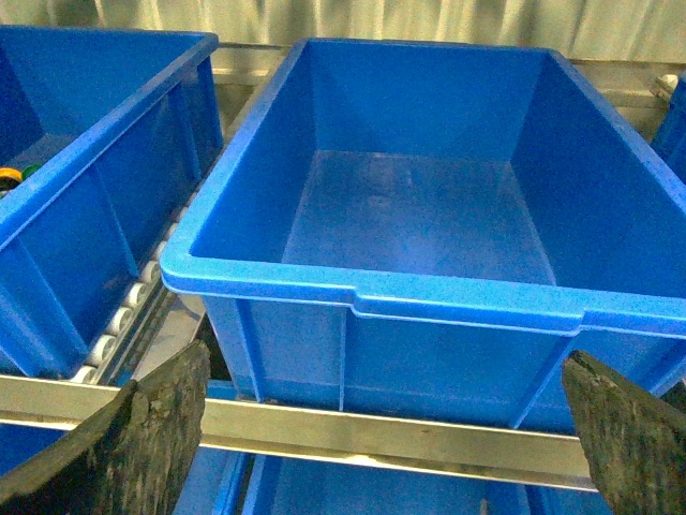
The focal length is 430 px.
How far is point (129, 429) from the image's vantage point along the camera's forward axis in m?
0.07

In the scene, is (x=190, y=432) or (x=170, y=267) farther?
(x=170, y=267)

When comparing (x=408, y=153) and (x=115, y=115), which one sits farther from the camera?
(x=408, y=153)

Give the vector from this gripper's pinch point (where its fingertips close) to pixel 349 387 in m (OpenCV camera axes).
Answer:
(-0.004, 0.073, 0.225)

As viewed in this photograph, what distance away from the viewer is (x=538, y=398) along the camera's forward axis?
311mm

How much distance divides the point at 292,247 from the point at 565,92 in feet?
1.24

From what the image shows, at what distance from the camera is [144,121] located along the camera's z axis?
0.46 metres

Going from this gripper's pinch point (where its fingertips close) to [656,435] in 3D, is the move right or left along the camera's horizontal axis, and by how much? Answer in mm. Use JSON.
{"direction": "right", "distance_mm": 46}

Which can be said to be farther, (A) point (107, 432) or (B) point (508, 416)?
(B) point (508, 416)

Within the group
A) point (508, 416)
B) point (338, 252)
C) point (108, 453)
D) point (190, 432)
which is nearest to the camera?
point (108, 453)

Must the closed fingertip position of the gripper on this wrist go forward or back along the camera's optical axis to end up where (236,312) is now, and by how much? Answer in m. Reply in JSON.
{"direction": "forward", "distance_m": 0.155}

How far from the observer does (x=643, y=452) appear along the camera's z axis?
3.02 inches

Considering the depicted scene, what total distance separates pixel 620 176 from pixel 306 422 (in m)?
0.34

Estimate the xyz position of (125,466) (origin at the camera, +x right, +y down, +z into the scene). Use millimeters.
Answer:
(-36, 33, 69)

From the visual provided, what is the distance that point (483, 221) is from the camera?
1.862 feet

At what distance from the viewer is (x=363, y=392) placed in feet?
1.08

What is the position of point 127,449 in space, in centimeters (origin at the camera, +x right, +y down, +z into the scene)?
(-3.5, 3.0, 6.9)

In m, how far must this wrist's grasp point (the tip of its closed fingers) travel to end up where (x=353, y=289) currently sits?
0.12

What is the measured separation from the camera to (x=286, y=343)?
29.1 cm

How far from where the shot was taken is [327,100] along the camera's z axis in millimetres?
658

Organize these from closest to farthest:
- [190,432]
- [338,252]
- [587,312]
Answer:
[190,432]
[587,312]
[338,252]

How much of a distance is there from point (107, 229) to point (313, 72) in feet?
1.25

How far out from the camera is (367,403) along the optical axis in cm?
34.1

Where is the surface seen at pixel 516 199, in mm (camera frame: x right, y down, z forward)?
(248, -94, 613)

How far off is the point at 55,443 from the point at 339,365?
24.1 cm

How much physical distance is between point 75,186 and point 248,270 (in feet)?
0.71

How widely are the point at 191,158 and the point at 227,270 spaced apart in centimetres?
39.7
